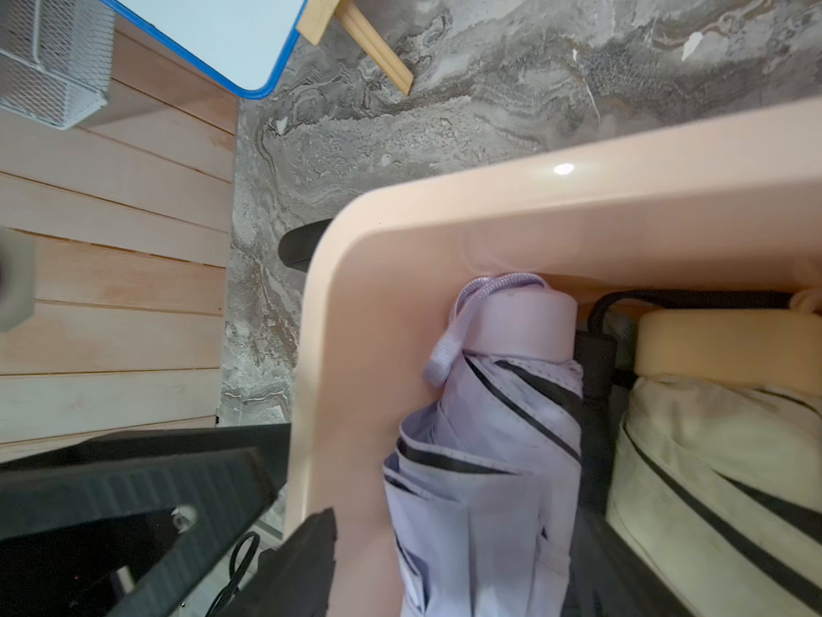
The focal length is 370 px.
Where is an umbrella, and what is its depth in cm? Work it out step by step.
Location: (483, 461)
Endpoints: (384, 463), (580, 465)
Size in pixels = √((580 − 384)² + (465 − 463)²) = 196 px
Real size ≈ 7.0 cm
Depth = focal length × real size / size in pixels = 370 × 7.0 / 196 = 13.2 cm
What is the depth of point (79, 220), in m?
0.41
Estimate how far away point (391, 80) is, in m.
0.29
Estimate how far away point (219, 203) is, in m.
0.53
